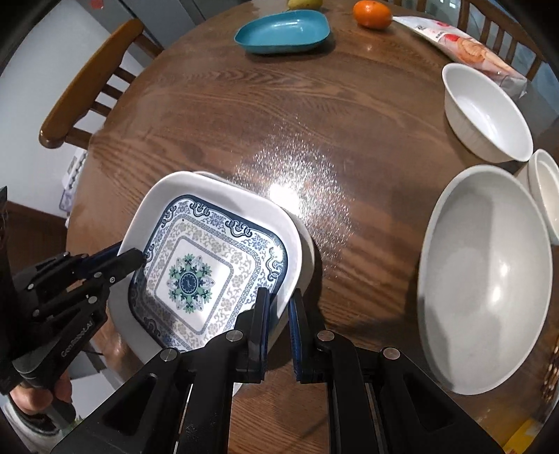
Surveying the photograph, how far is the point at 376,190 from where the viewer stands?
162 millimetres

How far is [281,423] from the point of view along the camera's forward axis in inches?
5.66

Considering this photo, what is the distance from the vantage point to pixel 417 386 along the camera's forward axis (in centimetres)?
4.8

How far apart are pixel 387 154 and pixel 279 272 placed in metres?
0.14

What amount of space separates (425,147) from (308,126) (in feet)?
0.38

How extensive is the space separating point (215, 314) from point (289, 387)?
0.288ft

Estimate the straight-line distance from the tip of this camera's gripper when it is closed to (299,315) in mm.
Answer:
37

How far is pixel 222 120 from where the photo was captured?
0.21 metres

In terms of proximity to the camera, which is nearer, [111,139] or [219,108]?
[219,108]

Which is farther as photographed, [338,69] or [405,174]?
[338,69]

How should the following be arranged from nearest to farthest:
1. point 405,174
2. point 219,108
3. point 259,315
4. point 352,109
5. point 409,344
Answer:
point 259,315 < point 409,344 < point 405,174 < point 352,109 < point 219,108

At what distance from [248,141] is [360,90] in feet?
0.44

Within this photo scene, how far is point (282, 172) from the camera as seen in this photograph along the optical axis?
7.19 inches

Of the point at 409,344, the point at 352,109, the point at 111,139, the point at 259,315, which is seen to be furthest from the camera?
the point at 111,139

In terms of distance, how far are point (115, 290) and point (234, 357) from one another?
0.16 metres

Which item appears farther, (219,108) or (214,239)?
(219,108)

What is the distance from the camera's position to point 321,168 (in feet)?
0.58

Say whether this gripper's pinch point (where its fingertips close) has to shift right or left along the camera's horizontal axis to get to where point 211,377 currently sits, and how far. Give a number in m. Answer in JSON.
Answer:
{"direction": "left", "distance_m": 0.021}

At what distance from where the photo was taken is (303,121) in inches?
7.37

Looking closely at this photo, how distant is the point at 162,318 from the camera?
6.30 inches

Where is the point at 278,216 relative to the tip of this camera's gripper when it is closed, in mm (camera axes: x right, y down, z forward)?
(0, -51, 7)

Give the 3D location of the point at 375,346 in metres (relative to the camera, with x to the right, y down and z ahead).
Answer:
(0.076, 0.083, 0.141)

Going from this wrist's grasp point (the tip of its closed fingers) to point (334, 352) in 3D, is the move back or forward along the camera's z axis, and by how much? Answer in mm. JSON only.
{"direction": "back", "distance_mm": 63}

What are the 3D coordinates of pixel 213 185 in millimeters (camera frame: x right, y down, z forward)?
(-47, -40, 153)

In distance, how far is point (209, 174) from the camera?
19.6cm

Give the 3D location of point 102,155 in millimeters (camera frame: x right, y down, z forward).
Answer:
(-315, -152, 272)

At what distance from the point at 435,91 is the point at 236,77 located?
0.830 ft
